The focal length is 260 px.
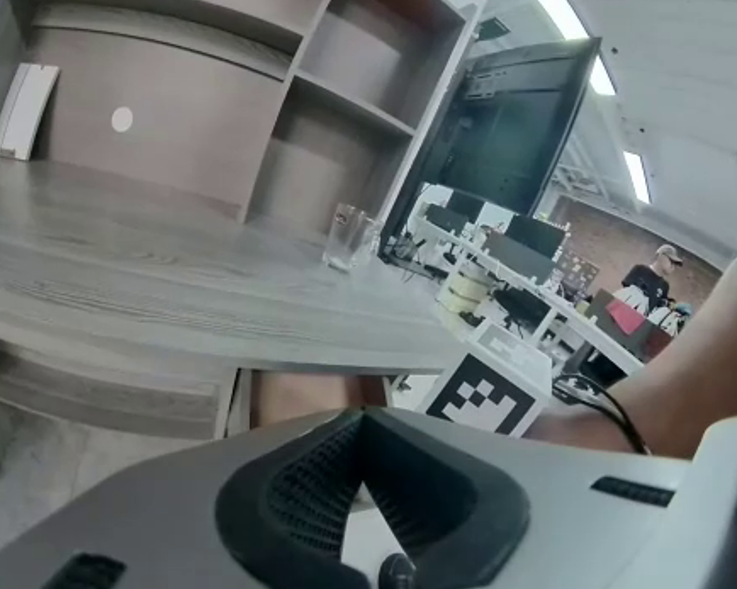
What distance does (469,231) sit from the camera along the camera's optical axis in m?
2.875

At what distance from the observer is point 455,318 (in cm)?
283.7

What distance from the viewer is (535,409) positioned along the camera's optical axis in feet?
0.439

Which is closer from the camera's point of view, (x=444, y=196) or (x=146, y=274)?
(x=146, y=274)

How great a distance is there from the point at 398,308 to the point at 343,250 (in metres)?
0.125

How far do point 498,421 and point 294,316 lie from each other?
19.8 cm

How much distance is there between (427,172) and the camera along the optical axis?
42.75 inches

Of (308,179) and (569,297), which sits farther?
(569,297)

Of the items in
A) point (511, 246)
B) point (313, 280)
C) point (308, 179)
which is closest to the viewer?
point (313, 280)

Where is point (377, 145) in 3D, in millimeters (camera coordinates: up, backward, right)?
(357, -551, 25)

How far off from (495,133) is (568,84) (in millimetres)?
320

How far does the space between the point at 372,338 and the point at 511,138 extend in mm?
922

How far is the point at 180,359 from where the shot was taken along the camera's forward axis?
156 millimetres

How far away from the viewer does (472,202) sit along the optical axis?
284.7cm

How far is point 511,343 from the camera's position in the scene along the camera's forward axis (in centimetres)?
17.8

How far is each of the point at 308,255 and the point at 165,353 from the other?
0.974 feet

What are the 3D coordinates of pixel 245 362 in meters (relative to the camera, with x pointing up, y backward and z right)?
(-0.052, -0.179, -0.092)

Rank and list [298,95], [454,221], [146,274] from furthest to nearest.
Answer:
[454,221] → [298,95] → [146,274]

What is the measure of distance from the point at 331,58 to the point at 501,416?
0.663m

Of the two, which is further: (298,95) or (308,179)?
(308,179)

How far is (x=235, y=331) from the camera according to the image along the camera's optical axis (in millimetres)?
195

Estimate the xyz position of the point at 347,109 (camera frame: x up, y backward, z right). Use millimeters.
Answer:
(367, -432, -40)

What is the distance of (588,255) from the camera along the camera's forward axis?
3.551m
